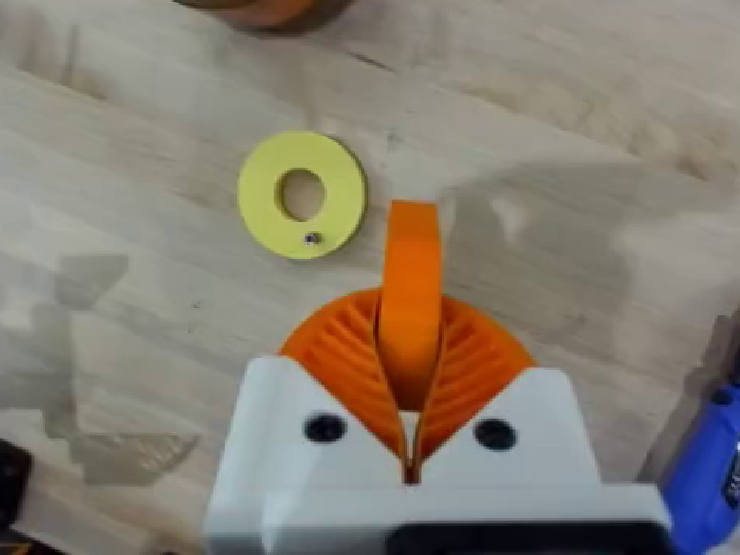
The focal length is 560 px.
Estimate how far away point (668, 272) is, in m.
0.384
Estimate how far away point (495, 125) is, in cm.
38.6
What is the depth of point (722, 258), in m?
0.379
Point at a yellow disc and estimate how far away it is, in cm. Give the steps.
Location: (290, 151)
Endpoints: (239, 195), (366, 195)
Size in the image = 366 - 239 = 127 px
Real size ≈ 9.0 cm
Depth = focal length × real size / size in the image = 560 × 9.0 / 127 = 39.7 cm
